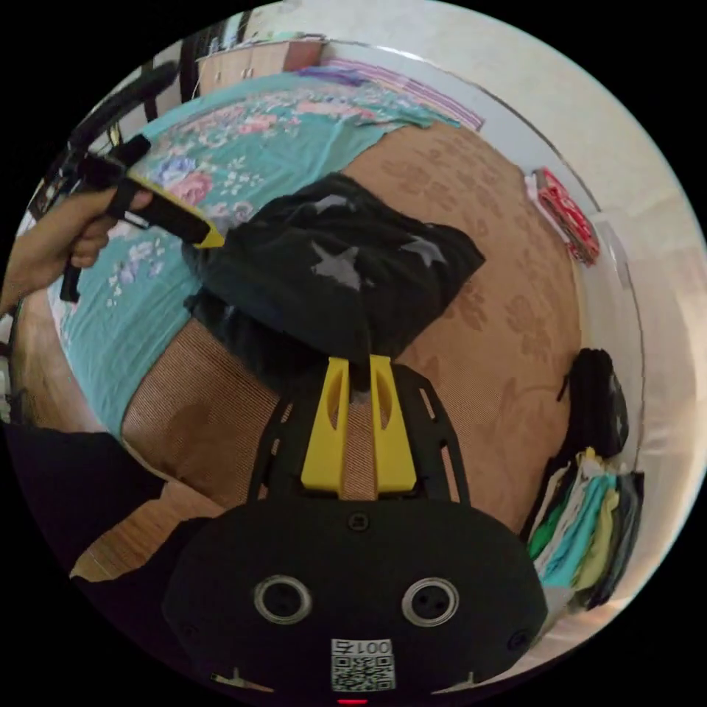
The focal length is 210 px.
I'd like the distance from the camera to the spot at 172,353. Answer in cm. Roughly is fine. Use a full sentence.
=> The distance between the lens and the spot at 172,353 is 24 cm.
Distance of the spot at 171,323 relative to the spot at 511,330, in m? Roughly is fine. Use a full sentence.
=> A straight line from the spot at 511,330 to the spot at 171,323 would be 0.73 m long.
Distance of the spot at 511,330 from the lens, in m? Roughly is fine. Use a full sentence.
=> The distance from the camera to the spot at 511,330 is 0.45 m.
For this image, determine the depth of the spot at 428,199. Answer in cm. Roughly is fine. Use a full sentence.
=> Looking through the camera, the spot at 428,199 is about 47 cm away.
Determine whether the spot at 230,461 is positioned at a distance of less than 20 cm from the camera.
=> No
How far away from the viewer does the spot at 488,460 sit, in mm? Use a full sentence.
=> The spot at 488,460 is at a depth of 375 mm.
